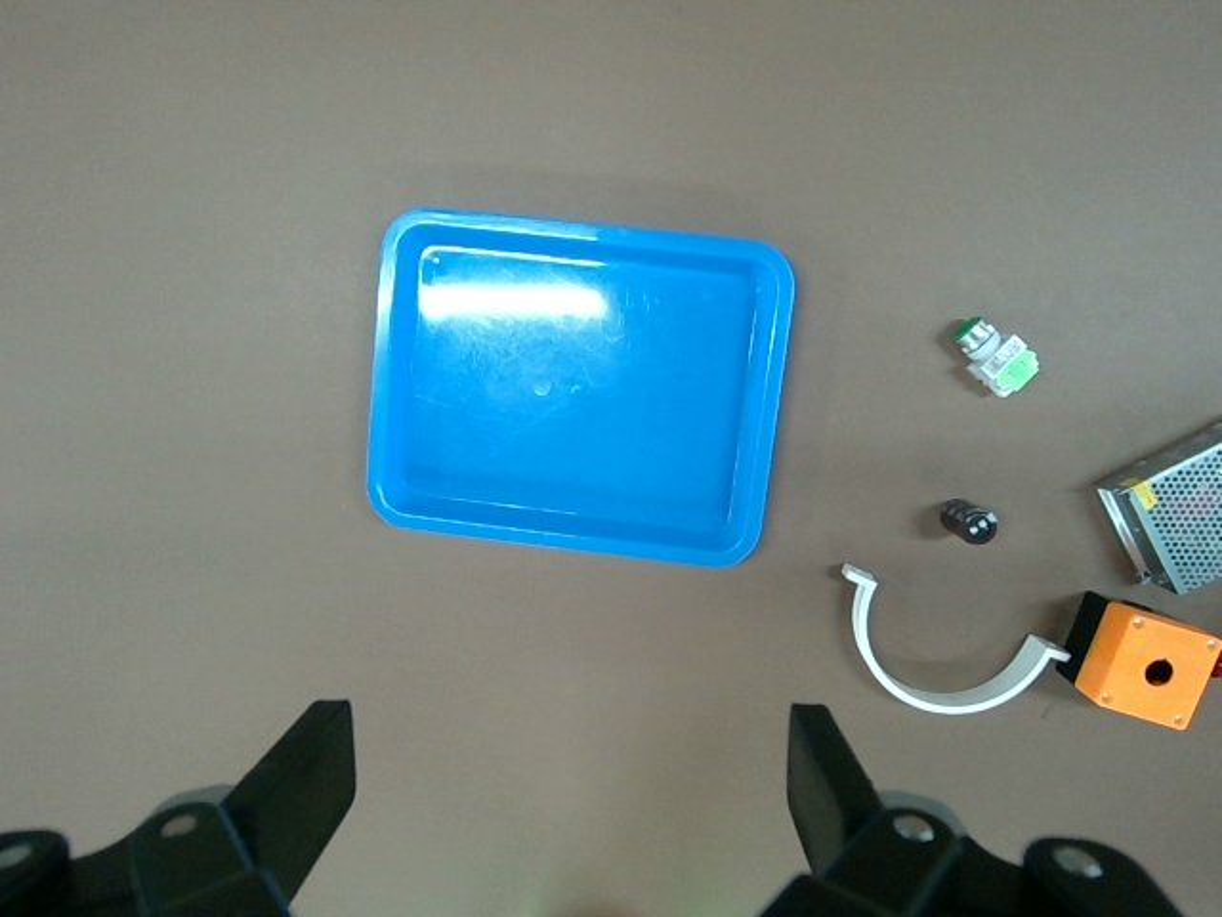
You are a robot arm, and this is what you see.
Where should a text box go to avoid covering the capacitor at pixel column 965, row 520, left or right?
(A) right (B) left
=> B
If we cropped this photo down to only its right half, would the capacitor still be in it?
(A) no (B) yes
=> B
